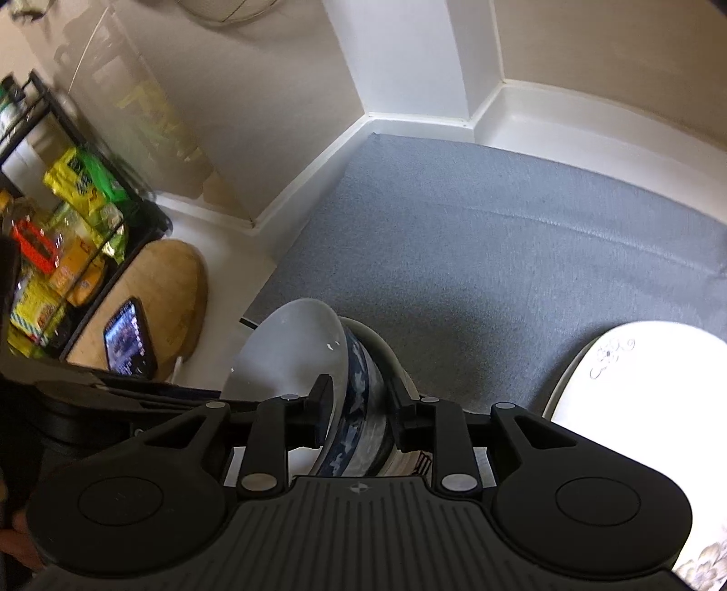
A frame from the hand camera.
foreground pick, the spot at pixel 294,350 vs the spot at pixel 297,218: The spot at pixel 294,350
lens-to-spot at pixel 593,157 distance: 0.321 metres
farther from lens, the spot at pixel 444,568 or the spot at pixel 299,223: The spot at pixel 299,223
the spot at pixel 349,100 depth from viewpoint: 0.375 metres
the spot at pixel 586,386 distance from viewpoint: 0.173 metres
